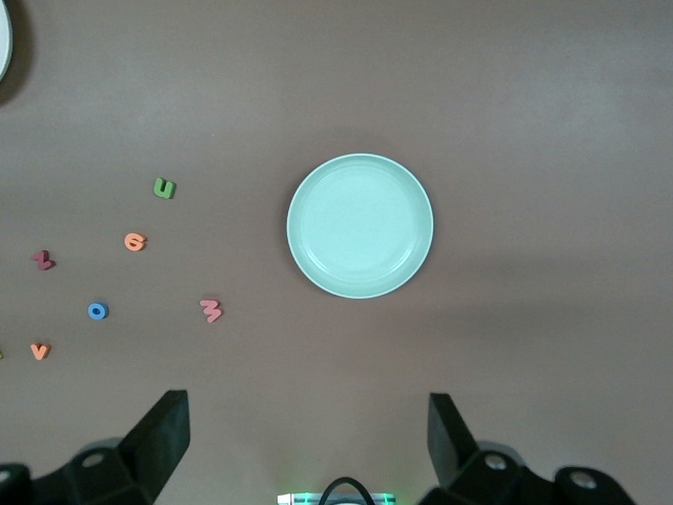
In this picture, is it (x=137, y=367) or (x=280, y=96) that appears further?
(x=137, y=367)

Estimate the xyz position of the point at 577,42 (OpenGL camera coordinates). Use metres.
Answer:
(0.312, 0.277, -0.527)

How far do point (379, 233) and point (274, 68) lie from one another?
25.9 cm

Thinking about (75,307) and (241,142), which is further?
(75,307)

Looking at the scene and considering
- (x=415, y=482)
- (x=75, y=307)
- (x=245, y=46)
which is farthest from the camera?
(x=415, y=482)

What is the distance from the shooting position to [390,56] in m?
0.529

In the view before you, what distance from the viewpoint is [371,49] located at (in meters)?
0.527

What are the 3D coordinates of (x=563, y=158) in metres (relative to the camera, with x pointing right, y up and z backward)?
(0.309, 0.132, -0.557)

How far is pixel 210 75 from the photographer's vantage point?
20.96 inches

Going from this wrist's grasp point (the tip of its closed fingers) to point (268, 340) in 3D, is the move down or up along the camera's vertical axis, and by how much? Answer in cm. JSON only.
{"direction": "down", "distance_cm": 7.0}

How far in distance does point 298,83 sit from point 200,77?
5.08 inches

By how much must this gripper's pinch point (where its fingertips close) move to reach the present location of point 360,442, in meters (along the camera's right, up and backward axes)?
(0.045, -0.243, -0.487)

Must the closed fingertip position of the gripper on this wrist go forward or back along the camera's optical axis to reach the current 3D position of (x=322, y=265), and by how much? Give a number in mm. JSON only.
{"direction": "forward", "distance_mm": 416}

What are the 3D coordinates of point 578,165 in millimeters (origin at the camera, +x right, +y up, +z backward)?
(332, 123, -560)

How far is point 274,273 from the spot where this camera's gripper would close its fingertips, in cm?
43.6

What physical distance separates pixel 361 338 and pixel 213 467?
330 millimetres

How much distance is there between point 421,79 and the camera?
535mm

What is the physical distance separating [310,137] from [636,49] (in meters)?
0.443

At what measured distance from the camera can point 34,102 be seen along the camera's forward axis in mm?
539

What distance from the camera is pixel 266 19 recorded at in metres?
0.519

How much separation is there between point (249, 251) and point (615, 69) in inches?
21.74

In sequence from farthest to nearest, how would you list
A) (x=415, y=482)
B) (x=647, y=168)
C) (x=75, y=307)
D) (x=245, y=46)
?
(x=415, y=482) > (x=75, y=307) > (x=647, y=168) > (x=245, y=46)

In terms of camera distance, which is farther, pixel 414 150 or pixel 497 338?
pixel 497 338

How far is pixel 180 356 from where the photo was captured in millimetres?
618

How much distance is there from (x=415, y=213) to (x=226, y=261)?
10.91 inches

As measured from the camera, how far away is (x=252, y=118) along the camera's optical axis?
544 millimetres

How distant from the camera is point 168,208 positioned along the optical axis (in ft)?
1.869
